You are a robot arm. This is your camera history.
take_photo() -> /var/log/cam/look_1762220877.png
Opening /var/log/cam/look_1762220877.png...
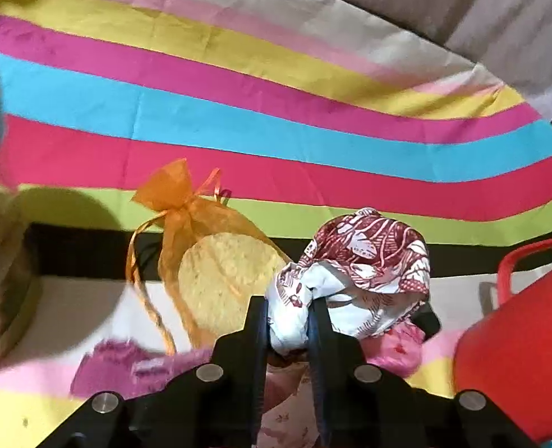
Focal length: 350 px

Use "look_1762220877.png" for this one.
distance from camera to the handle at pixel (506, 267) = 270 mm
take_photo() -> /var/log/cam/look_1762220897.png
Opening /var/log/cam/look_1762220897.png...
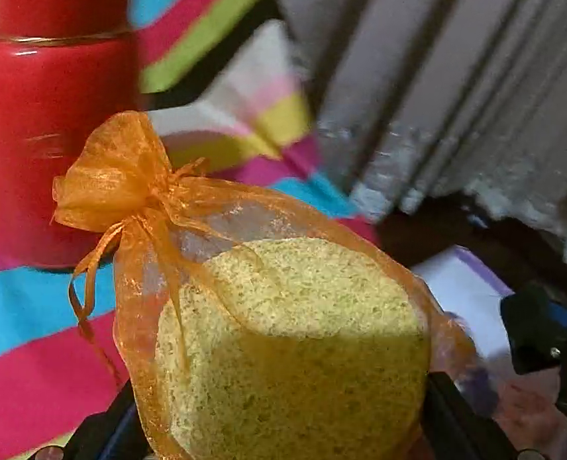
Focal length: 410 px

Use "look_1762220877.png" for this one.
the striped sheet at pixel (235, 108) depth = 372 mm
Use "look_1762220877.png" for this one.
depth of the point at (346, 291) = 108 mm
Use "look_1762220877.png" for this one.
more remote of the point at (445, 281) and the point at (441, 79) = the point at (441, 79)
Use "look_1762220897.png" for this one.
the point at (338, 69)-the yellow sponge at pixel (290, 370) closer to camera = the yellow sponge at pixel (290, 370)
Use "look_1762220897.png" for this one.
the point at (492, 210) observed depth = 1694 mm
